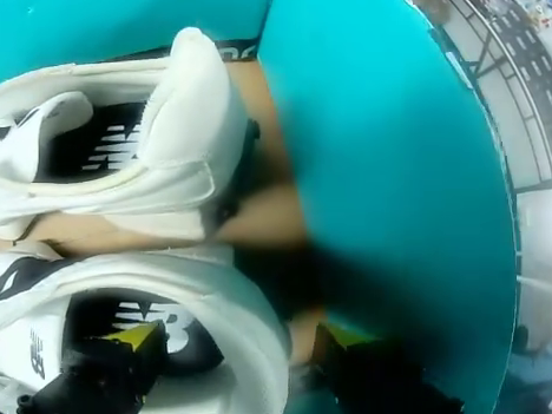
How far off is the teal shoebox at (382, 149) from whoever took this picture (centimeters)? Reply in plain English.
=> 9.6 cm.
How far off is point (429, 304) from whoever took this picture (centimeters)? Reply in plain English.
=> 7.9 cm.
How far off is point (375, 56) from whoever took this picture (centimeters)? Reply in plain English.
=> 8.2 cm.
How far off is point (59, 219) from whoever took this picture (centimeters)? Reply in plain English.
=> 14.2 cm.
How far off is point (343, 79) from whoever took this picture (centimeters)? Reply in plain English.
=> 10.6 cm.
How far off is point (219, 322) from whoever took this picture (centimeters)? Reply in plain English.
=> 7.6 cm.
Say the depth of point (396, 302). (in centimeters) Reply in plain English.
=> Its depth is about 10.0 cm.
